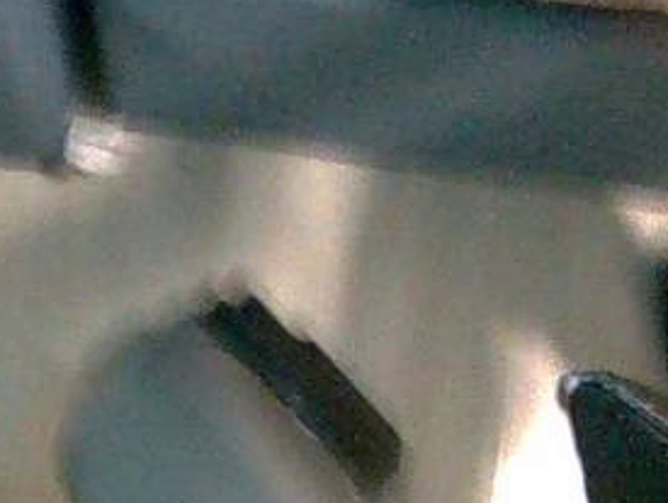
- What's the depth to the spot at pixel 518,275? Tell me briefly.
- Maybe 64.2 cm.
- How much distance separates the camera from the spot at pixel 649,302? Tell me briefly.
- 64.5 cm from the camera.
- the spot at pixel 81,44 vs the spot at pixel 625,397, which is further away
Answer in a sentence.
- That would be the spot at pixel 81,44.
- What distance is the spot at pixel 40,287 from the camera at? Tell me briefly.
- 61.3 cm or so.
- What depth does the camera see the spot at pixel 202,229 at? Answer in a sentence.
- That's 63.3 cm.
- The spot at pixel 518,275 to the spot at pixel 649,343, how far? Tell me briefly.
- Looks like 9.0 cm.
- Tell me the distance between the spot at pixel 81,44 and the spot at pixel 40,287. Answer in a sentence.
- I'd say 15.9 cm.
